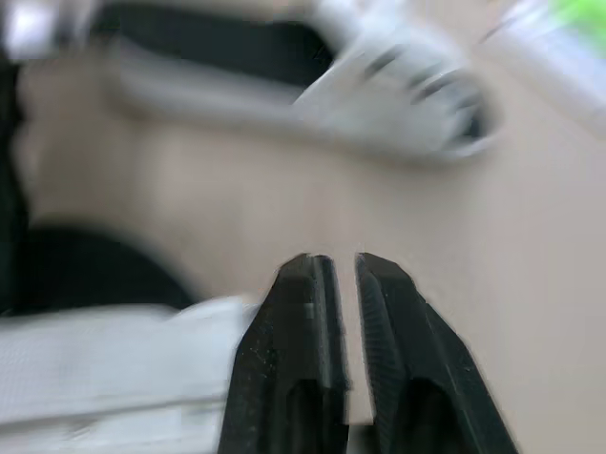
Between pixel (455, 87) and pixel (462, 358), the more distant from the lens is pixel (455, 87).
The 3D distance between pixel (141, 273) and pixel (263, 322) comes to 10.2 cm.
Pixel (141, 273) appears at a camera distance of 15.3 cm.
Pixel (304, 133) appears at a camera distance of 21.9 cm.
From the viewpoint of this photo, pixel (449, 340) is 6.6 cm away.
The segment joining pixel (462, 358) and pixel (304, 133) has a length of 17.6 cm.
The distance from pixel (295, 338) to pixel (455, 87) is 19.0 cm.
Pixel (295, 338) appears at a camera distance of 6.4 cm.
